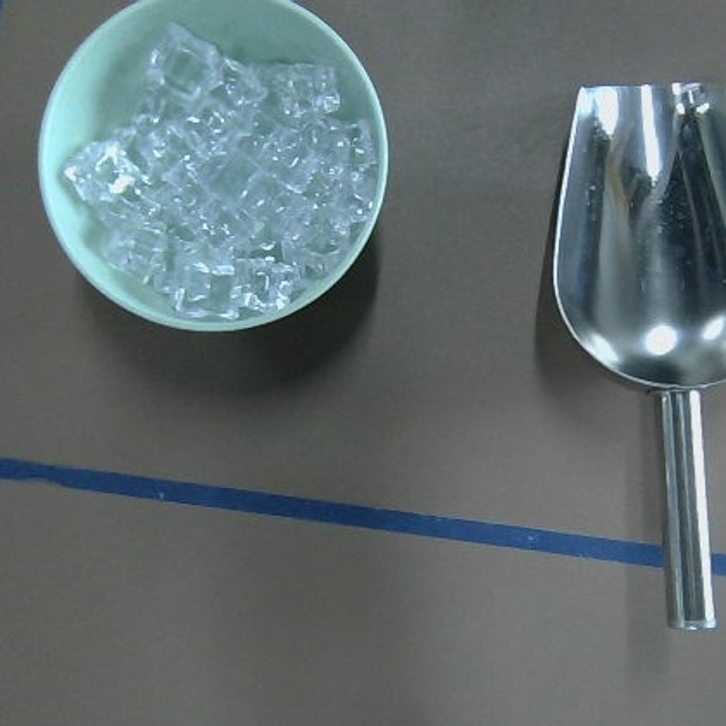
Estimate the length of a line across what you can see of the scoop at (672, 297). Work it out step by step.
Actual size ≈ 23.9 cm
Endpoints: (672, 83), (672, 626)
Apparent size = 626 - 83 = 543 px
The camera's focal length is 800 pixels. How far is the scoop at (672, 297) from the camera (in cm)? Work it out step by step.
Depth = focal length * actual size / apparent size = 800 * 23.9 / 543 = 35.2 cm
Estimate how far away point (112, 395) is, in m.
0.365
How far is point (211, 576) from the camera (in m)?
0.365
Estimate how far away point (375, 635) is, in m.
0.366
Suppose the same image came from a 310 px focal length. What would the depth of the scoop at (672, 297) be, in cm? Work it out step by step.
Depth = focal length * actual size / apparent size = 310 * 23.9 / 543 = 13.6 cm
